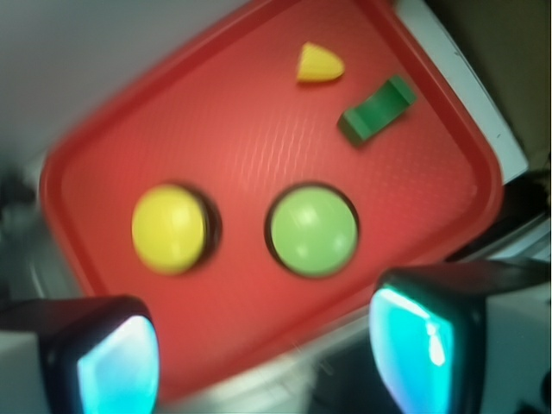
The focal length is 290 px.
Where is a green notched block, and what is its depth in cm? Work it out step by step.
Pixel: (365, 120)
Edges: (344, 134), (409, 86)
Size in pixels = sqrt((409 - 344)^2 + (134 - 86)^2) = 81 px
True size ≈ 6.8 cm
Depth = focal length * true size / size in pixels = 290 * 6.8 / 81 = 24.3 cm
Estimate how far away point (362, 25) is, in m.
0.277
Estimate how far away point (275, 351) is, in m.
0.263
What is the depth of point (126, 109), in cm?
29.9
